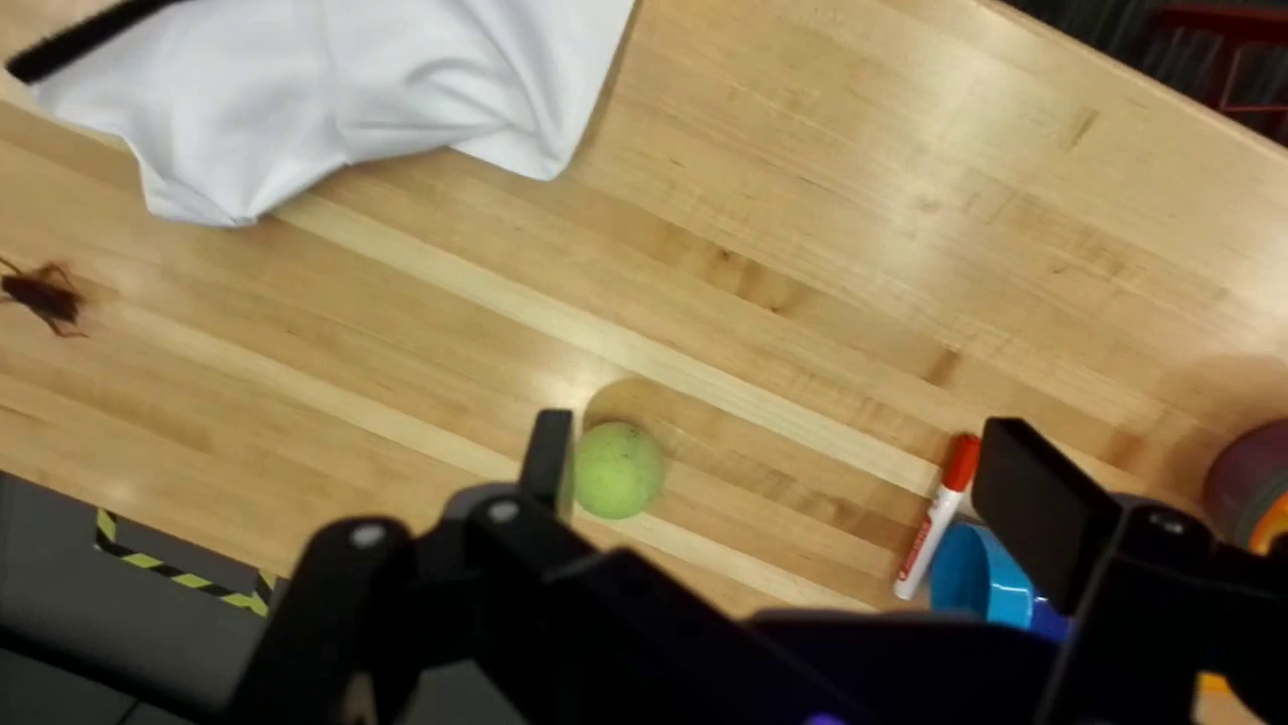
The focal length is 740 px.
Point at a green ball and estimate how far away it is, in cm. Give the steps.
Position in the image: (618, 470)
Edges: (620, 421), (620, 520)
Apparent span = 520 - 421 = 99 px
Physical span ≈ 6.4 cm
Depth = focal length * physical span / apparent span = 740 * 6.4 / 99 = 47.8 cm
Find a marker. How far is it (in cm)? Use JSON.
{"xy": [934, 528], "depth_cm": 52.5}
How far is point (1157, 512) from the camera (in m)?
0.117
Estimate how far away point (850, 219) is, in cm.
44.8
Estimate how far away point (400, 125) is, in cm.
41.1
